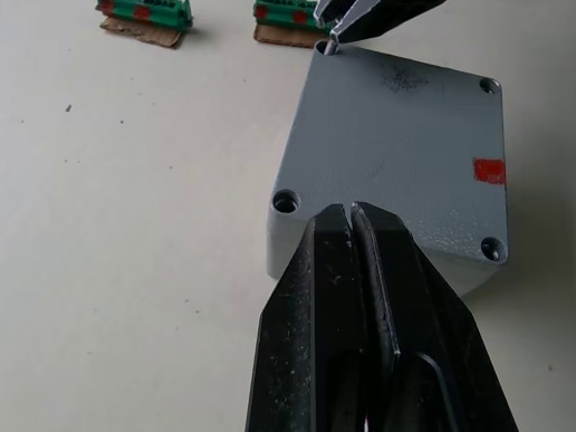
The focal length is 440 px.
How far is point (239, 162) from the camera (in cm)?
20.2
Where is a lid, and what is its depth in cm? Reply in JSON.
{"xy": [395, 155], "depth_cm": 14.2}
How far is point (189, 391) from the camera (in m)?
0.15
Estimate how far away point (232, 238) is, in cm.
18.3
